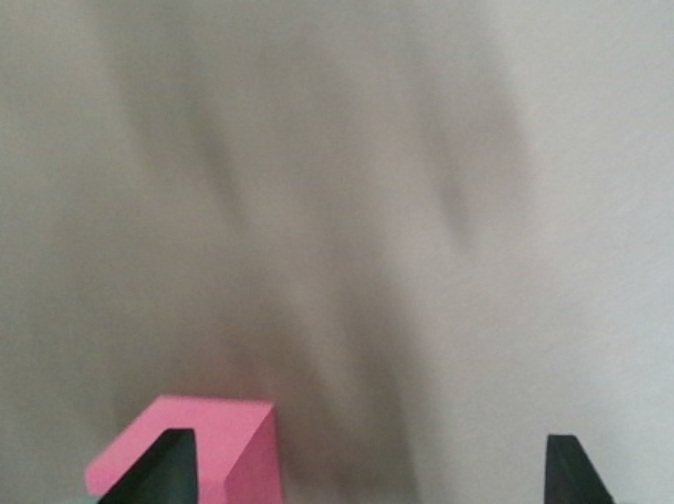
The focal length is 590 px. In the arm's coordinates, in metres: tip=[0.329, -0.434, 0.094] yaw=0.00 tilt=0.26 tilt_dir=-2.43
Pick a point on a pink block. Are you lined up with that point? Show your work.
Pink block: at (240, 494)
Spot straight below the gripper: (430, 323)
Error right in the picture ≈ -0.071 m
Error up in the picture ≈ -0.059 m
Picture right, in the arm's axes = (cos(yaw), sin(yaw)) = (cos(0.00), sin(0.00)) = (1.000, 0.000)
Picture up, in the arm's axes = (-sin(yaw), cos(yaw)) = (0.000, 1.000)
Move = error right · picture right + error up · picture up = -0.071 · (1.000, 0.000) + (-0.059) · (0.000, 1.000) = (-0.071, -0.059) m
Target = tip + move = (0.329, -0.434) + (-0.071, -0.059) = (0.258, -0.493) m
Length of the move = √((-0.071)² + (-0.059)²) = 0.092 m
Lined up (within 0.02 m)? 0.092 ≥ 0.02, so no
